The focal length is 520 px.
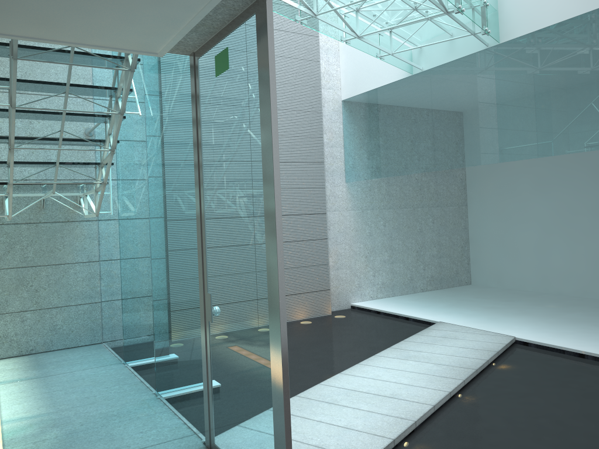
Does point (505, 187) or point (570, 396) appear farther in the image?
point (505, 187)

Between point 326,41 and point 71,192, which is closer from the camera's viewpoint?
point 71,192

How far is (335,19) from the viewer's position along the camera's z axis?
4.39 meters

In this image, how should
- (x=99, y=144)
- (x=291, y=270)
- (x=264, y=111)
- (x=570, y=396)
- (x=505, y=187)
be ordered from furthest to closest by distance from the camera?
(x=505, y=187) > (x=291, y=270) > (x=99, y=144) > (x=570, y=396) > (x=264, y=111)

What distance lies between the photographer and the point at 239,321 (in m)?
2.30

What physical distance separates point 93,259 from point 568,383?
4222 millimetres

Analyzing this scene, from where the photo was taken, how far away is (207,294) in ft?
8.60

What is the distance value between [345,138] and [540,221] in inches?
112

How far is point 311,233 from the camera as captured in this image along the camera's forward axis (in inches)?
245

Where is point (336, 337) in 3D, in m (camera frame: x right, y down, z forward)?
(0.37, 1.31, 5.19)

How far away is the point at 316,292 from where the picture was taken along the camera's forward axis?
6225mm

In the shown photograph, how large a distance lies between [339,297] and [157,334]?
11.6 feet

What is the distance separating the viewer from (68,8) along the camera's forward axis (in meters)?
1.97

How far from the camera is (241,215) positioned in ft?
7.39

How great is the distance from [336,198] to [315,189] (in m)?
0.49

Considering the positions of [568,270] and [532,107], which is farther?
[568,270]

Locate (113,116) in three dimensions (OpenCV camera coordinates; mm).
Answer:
(-1298, -631, 3613)

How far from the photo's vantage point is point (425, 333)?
4918mm

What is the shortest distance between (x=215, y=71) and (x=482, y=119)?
3.24 m

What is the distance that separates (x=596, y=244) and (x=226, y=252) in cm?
554

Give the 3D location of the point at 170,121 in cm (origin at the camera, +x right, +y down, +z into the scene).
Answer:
(-76, -50, 307)

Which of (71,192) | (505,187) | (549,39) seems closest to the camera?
(549,39)

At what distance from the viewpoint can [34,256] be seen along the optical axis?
483cm
